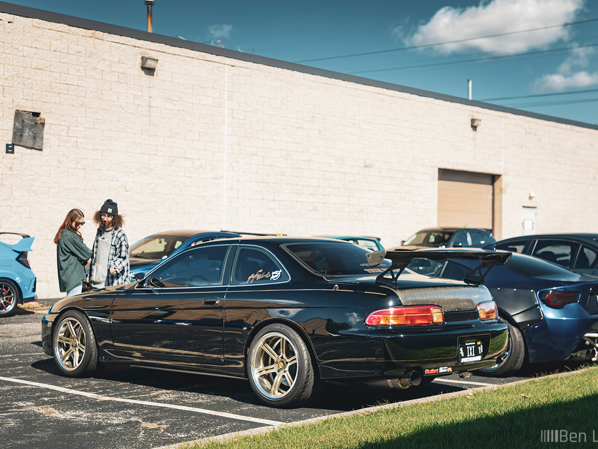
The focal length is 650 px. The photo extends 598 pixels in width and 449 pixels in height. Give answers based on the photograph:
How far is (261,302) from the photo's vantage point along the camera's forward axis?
566cm

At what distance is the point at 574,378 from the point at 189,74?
535 inches

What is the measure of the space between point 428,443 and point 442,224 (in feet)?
67.1

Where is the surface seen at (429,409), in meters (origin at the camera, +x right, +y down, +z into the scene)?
(1.03, 1.45, 5.10)

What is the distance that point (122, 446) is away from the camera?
441cm

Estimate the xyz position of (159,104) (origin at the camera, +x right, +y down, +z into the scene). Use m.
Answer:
(-3.61, -3.09, 16.84)

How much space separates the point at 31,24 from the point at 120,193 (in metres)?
4.35

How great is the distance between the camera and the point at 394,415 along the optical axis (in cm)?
493

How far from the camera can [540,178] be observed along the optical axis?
90.2 feet

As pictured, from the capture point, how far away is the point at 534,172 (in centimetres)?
2721

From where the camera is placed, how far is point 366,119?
21458 mm

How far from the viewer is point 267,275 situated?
5886 millimetres

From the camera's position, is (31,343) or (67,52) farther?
(67,52)

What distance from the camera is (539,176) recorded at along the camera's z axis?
2743 cm

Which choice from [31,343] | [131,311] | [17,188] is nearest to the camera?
[131,311]

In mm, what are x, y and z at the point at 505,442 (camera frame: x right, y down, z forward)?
(1307, 1379, 4120)

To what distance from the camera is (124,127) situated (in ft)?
53.3

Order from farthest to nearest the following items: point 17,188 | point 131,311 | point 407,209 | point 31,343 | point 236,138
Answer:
point 407,209 > point 236,138 > point 17,188 > point 31,343 > point 131,311

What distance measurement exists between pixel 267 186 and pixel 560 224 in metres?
15.7

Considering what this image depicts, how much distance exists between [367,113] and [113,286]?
51.5 feet

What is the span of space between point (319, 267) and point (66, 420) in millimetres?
2408

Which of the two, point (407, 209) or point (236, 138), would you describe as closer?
point (236, 138)

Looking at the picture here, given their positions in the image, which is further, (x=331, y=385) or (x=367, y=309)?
(x=331, y=385)
